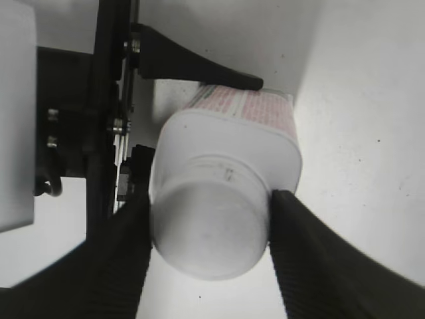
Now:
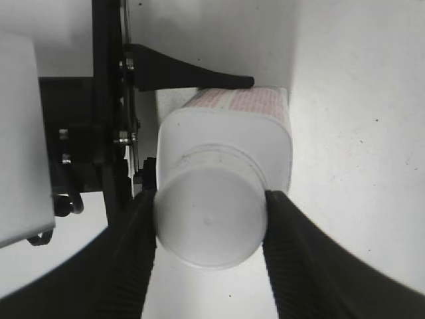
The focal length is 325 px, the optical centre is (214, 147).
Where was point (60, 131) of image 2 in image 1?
[49, 111]
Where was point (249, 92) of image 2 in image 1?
[259, 97]
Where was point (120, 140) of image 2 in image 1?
[114, 128]
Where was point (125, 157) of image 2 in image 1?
[114, 143]
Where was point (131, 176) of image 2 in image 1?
[117, 164]
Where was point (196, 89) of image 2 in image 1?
[200, 83]
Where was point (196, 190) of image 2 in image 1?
[200, 204]
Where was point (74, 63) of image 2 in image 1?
[70, 33]
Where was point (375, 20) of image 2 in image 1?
[396, 39]
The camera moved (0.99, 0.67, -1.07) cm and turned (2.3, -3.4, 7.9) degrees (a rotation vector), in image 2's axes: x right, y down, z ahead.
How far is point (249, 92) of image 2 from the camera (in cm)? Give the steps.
Same point in image 1: (259, 97)
Lens distortion: small
With the camera's turn undone = (259, 97) rotated by (-2.3, 3.4, -7.9) degrees = (272, 103)
Disparity in x = 272 − 249 = 23 px
Pixels from centre = 272 − 214 = 58 px
Depth = (focal length × move right − pixels from centre × move ahead) / disparity = (325 × 0.99 − 58 × (-1.07)) / 23 = (321.75 − (-62.06)) / 23 = 383.81 / 23 = 16.7 cm
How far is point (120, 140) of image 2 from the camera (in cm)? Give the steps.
Same point in image 1: (114, 128)
Lens distortion: small
With the camera's turn undone = (114, 128) rotated by (-2.3, 3.4, -7.9) degrees = (134, 154)
Disparity in x = 134 − 120 = 14 px
Pixels from centre = 134 − 214 = -80 px
Depth = (focal length × move right − pixels from centre × move ahead) / disparity = (325 × 0.99 − (-80) × (-1.07)) / 14 = (321.75 − 85.6) / 14 = 236.15 / 14 = 16.9 cm
